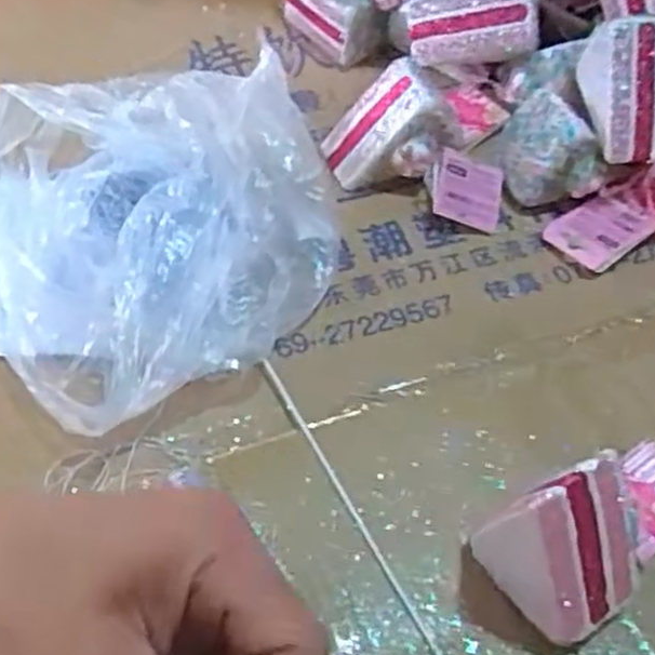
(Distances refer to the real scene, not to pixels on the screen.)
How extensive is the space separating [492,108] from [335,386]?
27.3 centimetres

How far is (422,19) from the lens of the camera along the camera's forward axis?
2.046 feet

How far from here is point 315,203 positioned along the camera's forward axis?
1.766 feet

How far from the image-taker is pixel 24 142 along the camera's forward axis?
1.841 ft

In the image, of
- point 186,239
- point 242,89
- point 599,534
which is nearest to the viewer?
point 599,534

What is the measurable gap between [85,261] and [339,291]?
157mm

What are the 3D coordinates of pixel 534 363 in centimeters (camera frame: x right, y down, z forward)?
(12.0, 2.1, 50.2)

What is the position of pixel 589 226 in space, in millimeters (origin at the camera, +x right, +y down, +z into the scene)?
(171, -66, 565)

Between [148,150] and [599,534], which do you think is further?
[148,150]

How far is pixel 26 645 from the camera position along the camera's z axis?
8.76 inches

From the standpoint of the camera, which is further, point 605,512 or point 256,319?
point 256,319

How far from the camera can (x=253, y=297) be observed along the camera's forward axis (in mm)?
480

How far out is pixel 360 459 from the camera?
1.524ft

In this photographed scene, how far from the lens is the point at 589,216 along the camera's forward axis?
57.1 cm

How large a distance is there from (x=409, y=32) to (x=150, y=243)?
294 millimetres

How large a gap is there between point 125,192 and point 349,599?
0.912 ft

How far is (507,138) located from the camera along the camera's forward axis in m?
0.576

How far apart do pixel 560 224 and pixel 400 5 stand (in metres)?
0.211

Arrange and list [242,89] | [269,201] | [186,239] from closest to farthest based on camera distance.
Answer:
[186,239], [269,201], [242,89]

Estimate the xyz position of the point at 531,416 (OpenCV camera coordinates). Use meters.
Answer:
(0.112, 0.049, 0.476)

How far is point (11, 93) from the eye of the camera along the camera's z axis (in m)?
0.565

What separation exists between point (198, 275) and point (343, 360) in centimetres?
10.5
